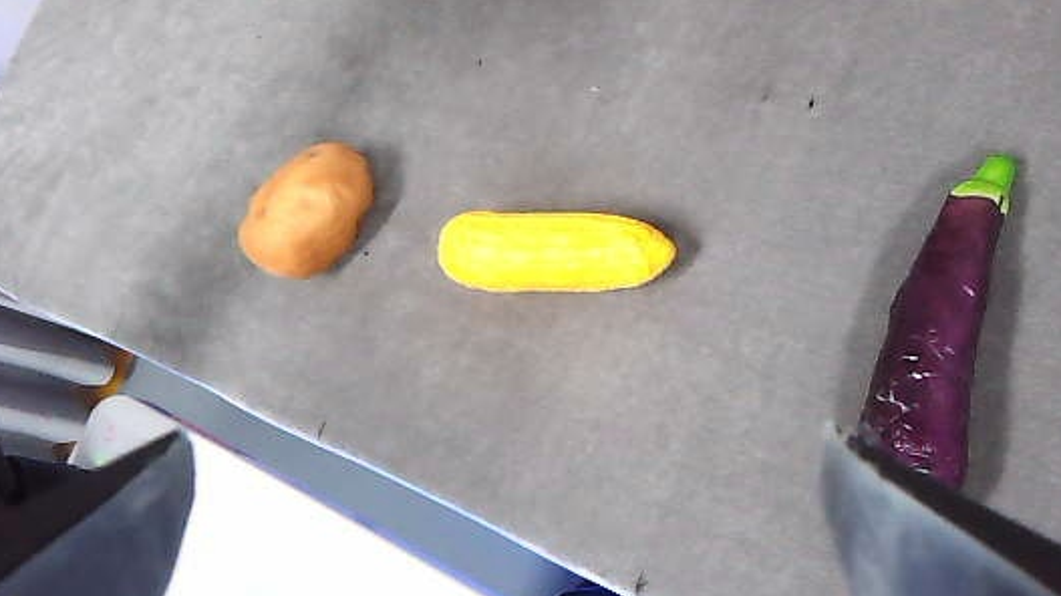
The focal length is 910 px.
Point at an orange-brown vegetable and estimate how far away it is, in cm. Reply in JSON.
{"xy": [309, 208], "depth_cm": 54.0}
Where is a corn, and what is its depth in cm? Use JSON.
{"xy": [556, 250], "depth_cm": 45.8}
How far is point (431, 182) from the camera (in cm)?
56.4
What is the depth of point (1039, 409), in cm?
36.7
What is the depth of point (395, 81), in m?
0.61
